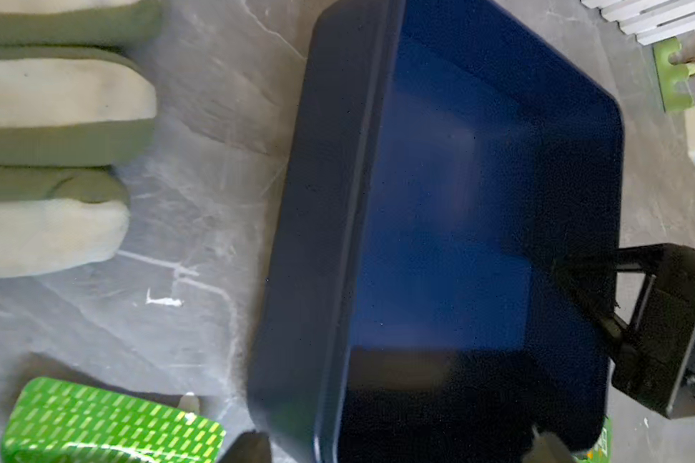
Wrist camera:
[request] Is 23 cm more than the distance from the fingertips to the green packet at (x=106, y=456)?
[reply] Yes.
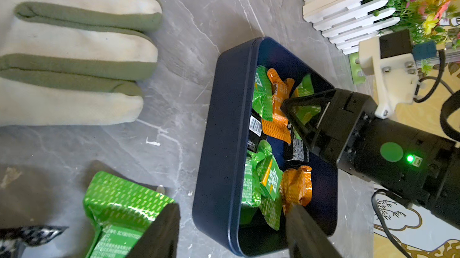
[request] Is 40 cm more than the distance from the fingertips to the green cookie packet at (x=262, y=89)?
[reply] Yes.
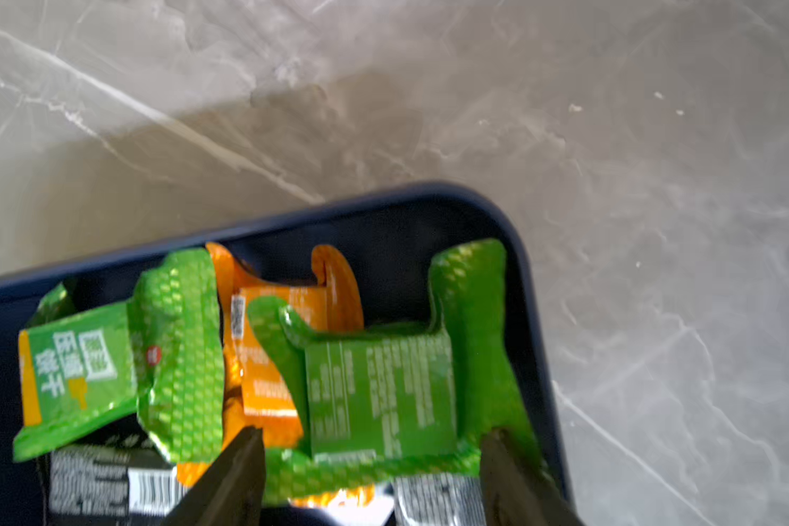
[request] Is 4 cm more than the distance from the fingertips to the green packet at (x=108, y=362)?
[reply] No.
